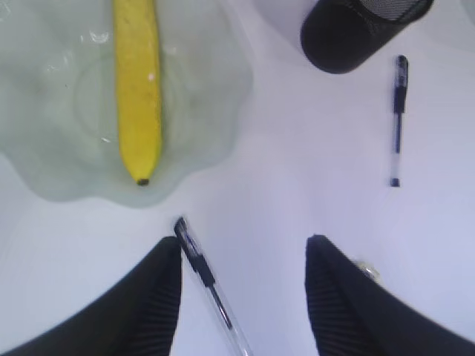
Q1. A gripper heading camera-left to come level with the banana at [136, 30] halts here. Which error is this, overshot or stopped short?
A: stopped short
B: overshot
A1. A

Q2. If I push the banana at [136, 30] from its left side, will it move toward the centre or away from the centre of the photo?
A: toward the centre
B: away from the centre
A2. A

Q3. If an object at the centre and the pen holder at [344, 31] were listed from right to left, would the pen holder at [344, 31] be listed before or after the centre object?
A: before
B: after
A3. A

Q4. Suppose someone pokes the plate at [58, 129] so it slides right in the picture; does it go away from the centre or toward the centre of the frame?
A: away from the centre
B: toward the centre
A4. B

